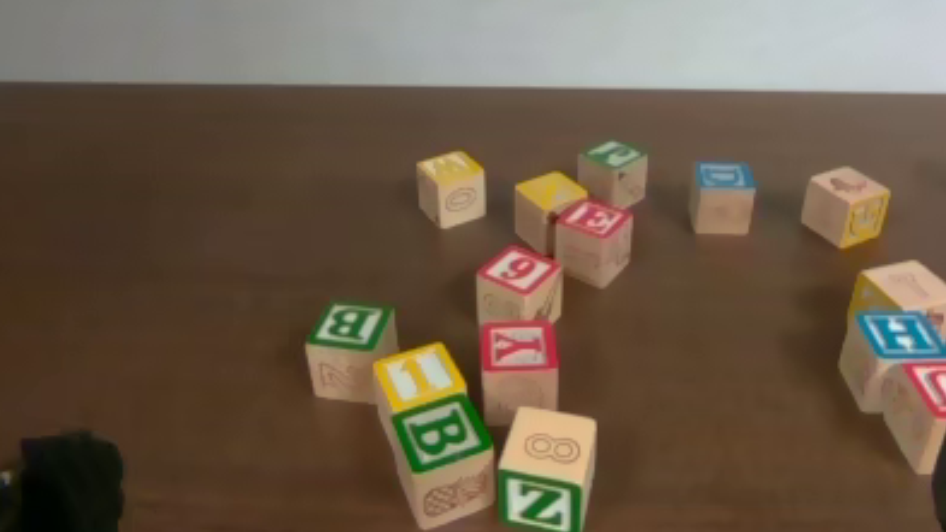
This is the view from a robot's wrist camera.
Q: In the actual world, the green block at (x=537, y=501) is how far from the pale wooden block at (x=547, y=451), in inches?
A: Roughly 0.7 inches in a straight line.
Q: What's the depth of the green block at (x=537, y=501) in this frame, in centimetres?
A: Around 26.9 centimetres.
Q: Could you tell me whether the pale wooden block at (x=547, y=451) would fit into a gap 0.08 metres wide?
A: Yes
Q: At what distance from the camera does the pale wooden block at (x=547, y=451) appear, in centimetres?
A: It's 27.2 centimetres away.
